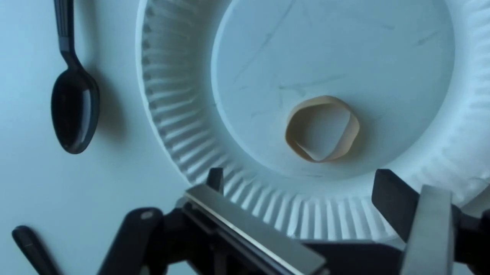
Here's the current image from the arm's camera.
Input: Estimate how far from the lens the rubber bangs is.
Output: 17.7 cm
Input: How wide should I open the fingers to get around the rubber bangs?
Output: 4.4 cm
Input: How far into the scene is the white paper plate, counting from the camera?
Output: 18.3 cm
